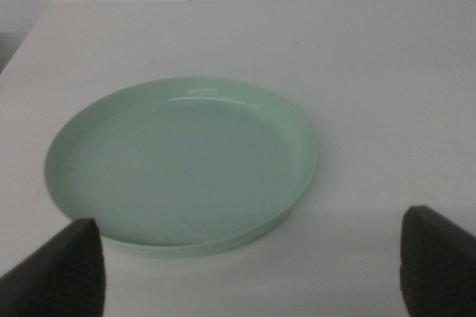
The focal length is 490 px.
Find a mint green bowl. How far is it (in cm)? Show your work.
Location: (182, 165)
Edge pixels: (44, 167), (314, 167)
Size in pixels = 314 - 44 = 270 px
Actual size: about 17.6 cm
Distance from the camera = focal length * actual size / size in pixels = 490 * 17.6 / 270 = 31.9 cm
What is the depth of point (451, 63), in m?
0.46
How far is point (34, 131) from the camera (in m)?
0.38
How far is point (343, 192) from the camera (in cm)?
31.8
